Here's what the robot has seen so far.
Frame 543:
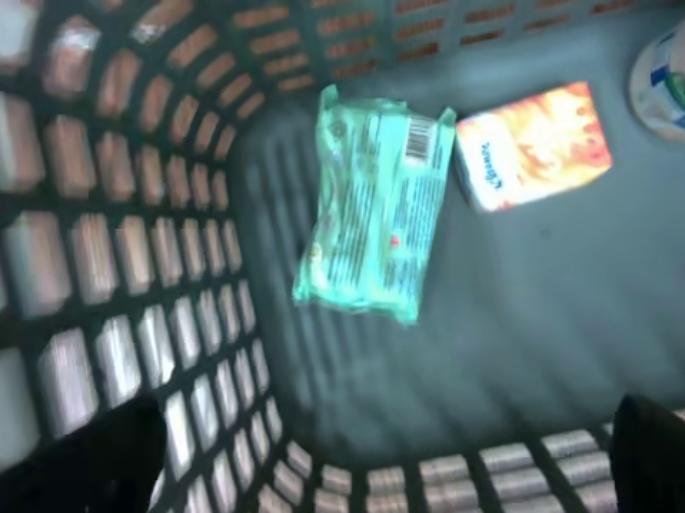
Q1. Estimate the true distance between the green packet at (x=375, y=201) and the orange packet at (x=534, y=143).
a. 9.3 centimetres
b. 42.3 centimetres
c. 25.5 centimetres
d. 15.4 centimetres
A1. a. 9.3 centimetres

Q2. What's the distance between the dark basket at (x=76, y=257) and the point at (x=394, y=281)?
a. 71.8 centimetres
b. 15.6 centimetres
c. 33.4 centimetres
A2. b. 15.6 centimetres

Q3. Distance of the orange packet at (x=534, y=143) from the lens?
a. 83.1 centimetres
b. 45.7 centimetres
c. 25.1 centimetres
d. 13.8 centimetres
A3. c. 25.1 centimetres

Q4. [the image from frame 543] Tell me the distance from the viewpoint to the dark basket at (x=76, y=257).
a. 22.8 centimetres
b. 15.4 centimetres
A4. b. 15.4 centimetres

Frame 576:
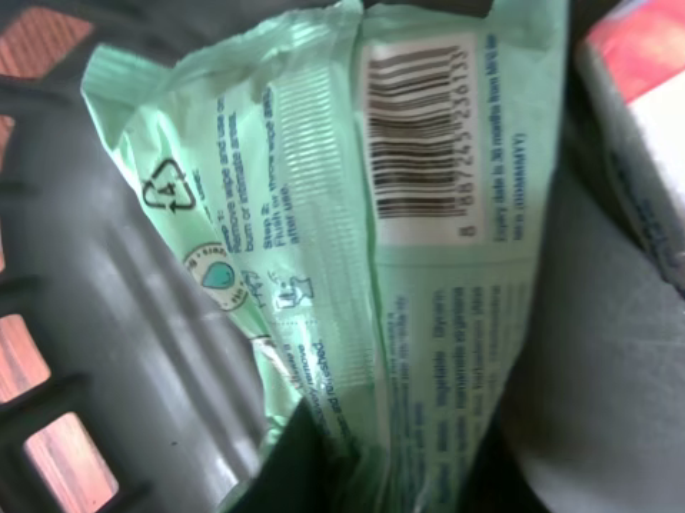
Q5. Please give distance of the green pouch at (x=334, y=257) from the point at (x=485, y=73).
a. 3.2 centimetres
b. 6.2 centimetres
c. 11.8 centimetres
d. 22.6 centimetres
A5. a. 3.2 centimetres

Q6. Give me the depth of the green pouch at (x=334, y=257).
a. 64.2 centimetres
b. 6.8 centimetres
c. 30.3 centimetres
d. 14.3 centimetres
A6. b. 6.8 centimetres

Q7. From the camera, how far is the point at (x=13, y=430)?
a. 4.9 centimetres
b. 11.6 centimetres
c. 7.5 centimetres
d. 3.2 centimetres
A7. b. 11.6 centimetres

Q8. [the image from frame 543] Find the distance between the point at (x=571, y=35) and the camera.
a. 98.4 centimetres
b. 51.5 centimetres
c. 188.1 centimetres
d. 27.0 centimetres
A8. d. 27.0 centimetres

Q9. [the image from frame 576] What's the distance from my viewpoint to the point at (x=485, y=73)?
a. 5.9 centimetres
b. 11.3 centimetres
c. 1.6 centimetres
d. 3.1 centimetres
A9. a. 5.9 centimetres

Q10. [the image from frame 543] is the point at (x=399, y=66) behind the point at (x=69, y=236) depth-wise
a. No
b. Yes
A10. b. Yes

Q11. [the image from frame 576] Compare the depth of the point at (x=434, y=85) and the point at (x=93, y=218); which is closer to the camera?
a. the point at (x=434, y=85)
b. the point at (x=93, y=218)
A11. a. the point at (x=434, y=85)

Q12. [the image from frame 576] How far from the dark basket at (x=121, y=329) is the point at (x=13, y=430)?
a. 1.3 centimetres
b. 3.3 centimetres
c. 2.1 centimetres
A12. b. 3.3 centimetres

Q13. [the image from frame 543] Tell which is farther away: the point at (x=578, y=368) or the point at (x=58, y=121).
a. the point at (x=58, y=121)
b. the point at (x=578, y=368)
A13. b. the point at (x=578, y=368)

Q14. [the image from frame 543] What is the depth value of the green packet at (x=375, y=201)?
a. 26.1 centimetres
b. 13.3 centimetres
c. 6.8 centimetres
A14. a. 26.1 centimetres

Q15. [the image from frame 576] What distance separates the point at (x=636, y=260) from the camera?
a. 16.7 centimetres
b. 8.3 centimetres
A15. b. 8.3 centimetres

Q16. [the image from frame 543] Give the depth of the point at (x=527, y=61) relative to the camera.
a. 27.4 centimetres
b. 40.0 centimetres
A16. a. 27.4 centimetres

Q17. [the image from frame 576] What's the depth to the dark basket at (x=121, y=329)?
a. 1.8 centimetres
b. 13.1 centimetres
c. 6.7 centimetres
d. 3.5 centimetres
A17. b. 13.1 centimetres

